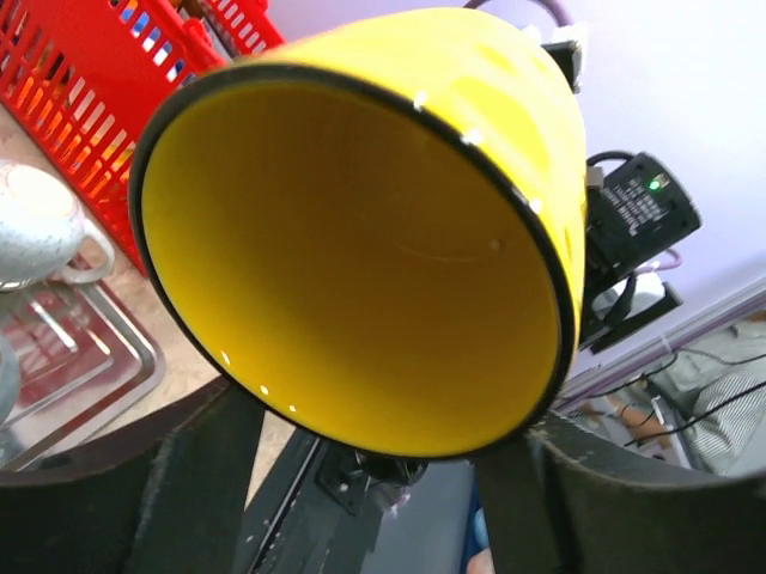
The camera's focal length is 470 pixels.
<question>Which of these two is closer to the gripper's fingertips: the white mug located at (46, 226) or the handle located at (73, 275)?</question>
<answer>The white mug</answer>
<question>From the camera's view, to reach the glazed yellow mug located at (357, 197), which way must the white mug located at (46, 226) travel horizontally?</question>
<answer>Right</answer>
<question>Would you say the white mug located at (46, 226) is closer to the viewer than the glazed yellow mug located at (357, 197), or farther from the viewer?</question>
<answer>Farther</answer>
